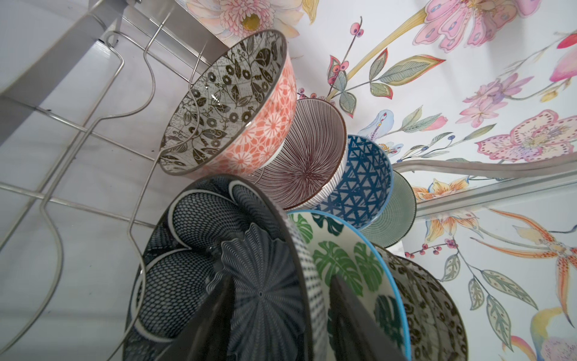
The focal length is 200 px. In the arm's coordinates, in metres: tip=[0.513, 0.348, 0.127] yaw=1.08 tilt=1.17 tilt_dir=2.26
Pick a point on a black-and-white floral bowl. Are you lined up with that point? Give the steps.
Black-and-white floral bowl: pixel (230, 103)
Where the gripper would land if lowered straight down: (188, 293)
Offset right in the picture ≈ -0.015 m (measured in the arm's xy plane; from this camera angle, the point appears right of the landing spot)
Offset up in the picture ≈ 0.147 m
Picture right, in the arm's axes = (cos(yaw), sin(yaw)) = (cos(1.08), sin(1.08)) = (0.471, 0.882)
Picture up, in the arm's axes = (-sin(yaw), cos(yaw)) = (-0.882, 0.471)
Move = offset right × picture right + offset up × picture up = -0.015 × (0.471, 0.882) + 0.147 × (-0.882, 0.471) = (-0.137, 0.056) m
New position = tip + move = (0.513, 0.348) + (-0.137, 0.056) = (0.376, 0.404) m
Length of the move = √((-0.137)² + 0.056²) = 0.148 m
Lined up (within 0.02 m)? 0.148 ≥ 0.02, so no
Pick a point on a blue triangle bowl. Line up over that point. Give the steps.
Blue triangle bowl: pixel (362, 181)
Where the gripper would land if lowered straight down: (188, 293)
Offset right in the picture ≈ 0.158 m
Offset up in the picture ≈ 0.116 m
Picture right, in the arm's axes = (cos(yaw), sin(yaw)) = (cos(1.08), sin(1.08)) = (0.471, 0.882)
Picture up, in the arm's axes = (-sin(yaw), cos(yaw)) = (-0.882, 0.471)
Move = offset right × picture right + offset up × picture up = 0.158 × (0.471, 0.882) + 0.116 × (-0.882, 0.471) = (-0.028, 0.194) m
New position = tip + move = (0.513, 0.348) + (-0.028, 0.194) = (0.485, 0.542) m
Length of the move = √((-0.028)² + 0.194²) = 0.196 m
Already lined up (within 0.02 m)? 0.196 ≥ 0.02, so no
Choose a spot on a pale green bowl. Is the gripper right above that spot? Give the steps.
Pale green bowl: pixel (397, 212)
Where the gripper would land if lowered straight down: (188, 293)
Offset right in the picture ≈ 0.196 m
Offset up in the picture ≈ 0.082 m
Picture right, in the arm's axes = (cos(yaw), sin(yaw)) = (cos(1.08), sin(1.08)) = (0.471, 0.882)
Picture up, in the arm's axes = (-sin(yaw), cos(yaw)) = (-0.882, 0.471)
Move = offset right × picture right + offset up × picture up = 0.196 × (0.471, 0.882) + 0.082 × (-0.882, 0.471) = (0.020, 0.211) m
New position = tip + move = (0.513, 0.348) + (0.020, 0.211) = (0.533, 0.559) m
Length of the move = √(0.020² + 0.211²) = 0.212 m
Lined up (within 0.02 m)? 0.212 ≥ 0.02, so no
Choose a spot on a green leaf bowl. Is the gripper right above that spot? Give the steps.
Green leaf bowl: pixel (340, 259)
Where the gripper would land if lowered straight down: (188, 293)
Offset right in the picture ≈ 0.076 m
Offset up in the picture ≈ 0.020 m
Picture right, in the arm's axes = (cos(yaw), sin(yaw)) = (cos(1.08), sin(1.08)) = (0.471, 0.882)
Picture up, in the arm's axes = (-sin(yaw), cos(yaw)) = (-0.882, 0.471)
Move = offset right × picture right + offset up × picture up = 0.076 × (0.471, 0.882) + 0.020 × (-0.882, 0.471) = (0.018, 0.076) m
New position = tip + move = (0.513, 0.348) + (0.018, 0.076) = (0.531, 0.424) m
Length of the move = √(0.018² + 0.076²) = 0.078 m
Lined up (within 0.02 m)? 0.078 ≥ 0.02, so no
